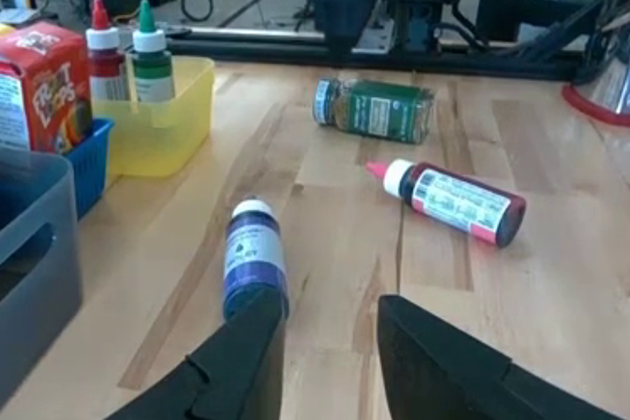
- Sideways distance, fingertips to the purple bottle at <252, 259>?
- 2.6 cm left
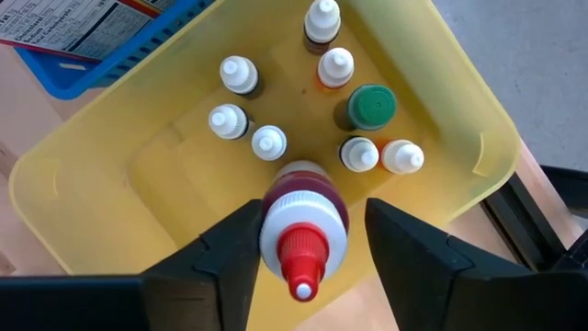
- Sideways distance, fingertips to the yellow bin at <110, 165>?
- 11.8 cm left
